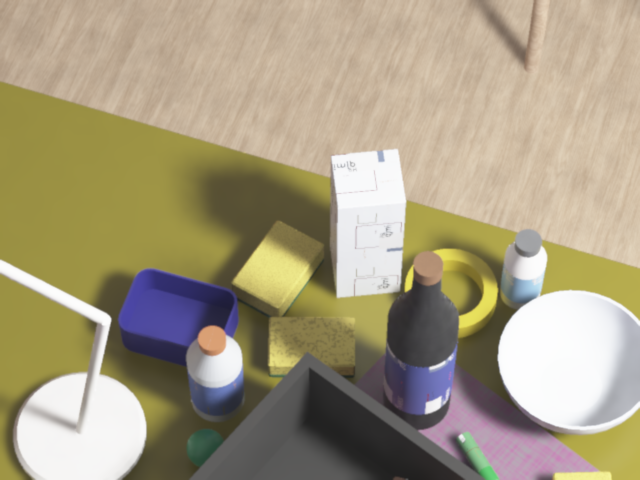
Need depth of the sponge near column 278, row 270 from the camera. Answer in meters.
approximately 2.33 meters

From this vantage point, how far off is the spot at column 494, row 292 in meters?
approximately 2.33 meters

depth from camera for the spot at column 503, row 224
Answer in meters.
approximately 3.52 meters

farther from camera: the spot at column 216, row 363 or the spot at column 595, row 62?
the spot at column 595, row 62

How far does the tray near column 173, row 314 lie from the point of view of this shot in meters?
approximately 2.34 meters

